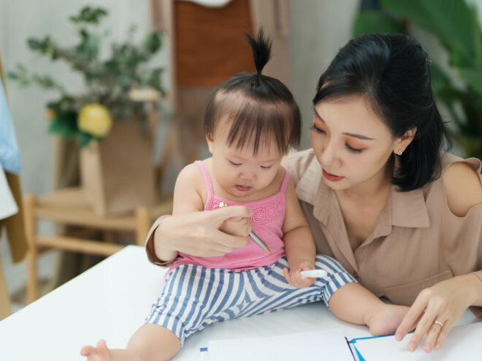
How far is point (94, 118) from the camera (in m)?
2.61
